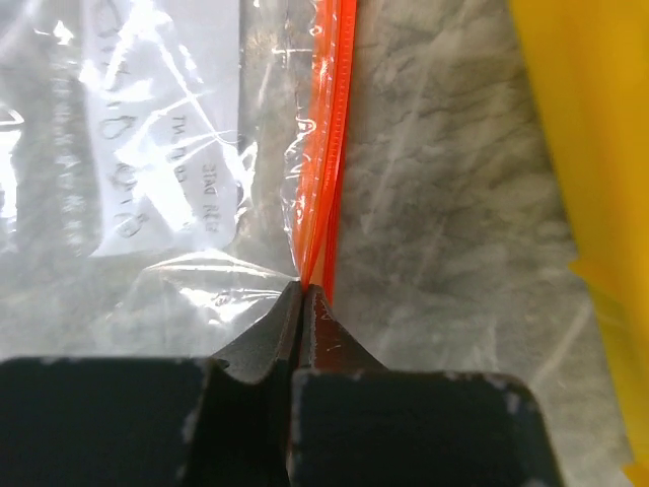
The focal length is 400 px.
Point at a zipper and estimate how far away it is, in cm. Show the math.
Location: (330, 152)
Opposite edges: (302, 148), (344, 152)
Size in pixels = √((344 - 302)² + (152 - 148)²) = 42 px
Physical size ≈ 1.6 cm
Depth = focal length · physical size / size in pixels = 400 · 1.6 / 42 = 15.2 cm
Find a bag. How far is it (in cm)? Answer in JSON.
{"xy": [152, 152], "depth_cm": 15.0}
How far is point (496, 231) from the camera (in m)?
0.162
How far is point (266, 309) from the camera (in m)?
0.176
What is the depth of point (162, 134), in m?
0.148
